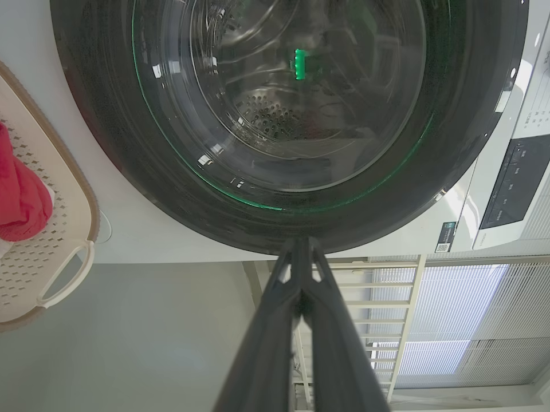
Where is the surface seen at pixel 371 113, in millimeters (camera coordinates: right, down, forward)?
(137, -132, 388)

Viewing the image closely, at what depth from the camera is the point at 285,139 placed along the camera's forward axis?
430 mm

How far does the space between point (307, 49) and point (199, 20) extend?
0.14 meters

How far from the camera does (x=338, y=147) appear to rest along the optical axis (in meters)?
0.42

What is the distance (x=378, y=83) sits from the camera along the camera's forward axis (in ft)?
1.19

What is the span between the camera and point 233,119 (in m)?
0.42

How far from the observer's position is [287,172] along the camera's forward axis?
0.44 m

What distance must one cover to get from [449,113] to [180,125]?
0.35 meters

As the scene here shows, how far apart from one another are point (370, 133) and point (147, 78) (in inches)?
11.92

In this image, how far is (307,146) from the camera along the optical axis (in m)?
0.43

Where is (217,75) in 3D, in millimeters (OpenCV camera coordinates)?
(-77, -177, 388)

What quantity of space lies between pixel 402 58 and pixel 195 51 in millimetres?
259

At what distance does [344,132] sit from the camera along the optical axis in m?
0.41

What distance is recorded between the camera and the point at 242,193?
0.44m

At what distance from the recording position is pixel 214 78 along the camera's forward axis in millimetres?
389

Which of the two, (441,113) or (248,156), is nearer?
(441,113)

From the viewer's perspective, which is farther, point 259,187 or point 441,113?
point 259,187

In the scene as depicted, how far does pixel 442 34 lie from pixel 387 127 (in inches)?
4.92

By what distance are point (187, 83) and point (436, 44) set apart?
0.31 metres

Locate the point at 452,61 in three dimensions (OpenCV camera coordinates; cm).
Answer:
(19.5, -16.1, 28.9)
